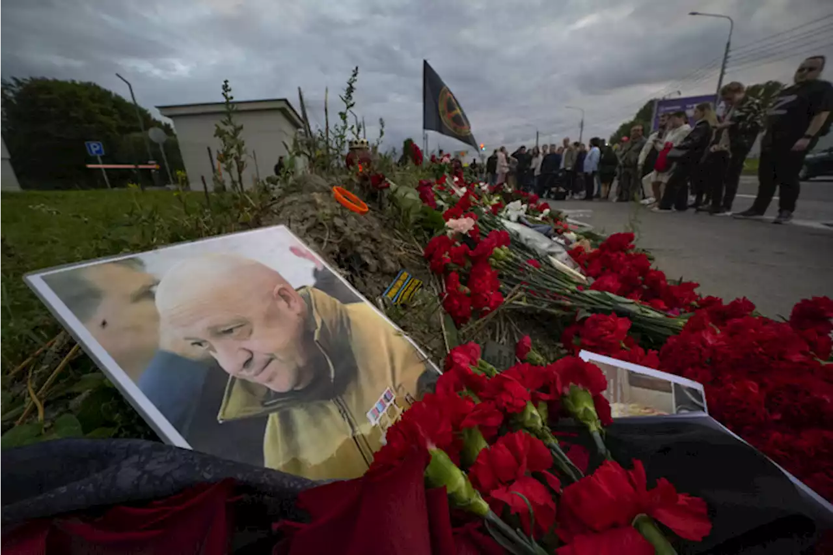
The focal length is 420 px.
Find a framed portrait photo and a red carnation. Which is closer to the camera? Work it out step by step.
Framed portrait photo: at (245, 349), depth ≈ 30.6 cm
Red carnation: at (627, 503), depth ≈ 19.8 cm
Comparison: 19.8 < 30.6
Answer: red carnation
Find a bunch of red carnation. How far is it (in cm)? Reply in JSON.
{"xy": [533, 462], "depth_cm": 22.9}
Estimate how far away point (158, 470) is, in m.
0.196
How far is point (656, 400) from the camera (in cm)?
36.1
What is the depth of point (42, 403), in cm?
30.4
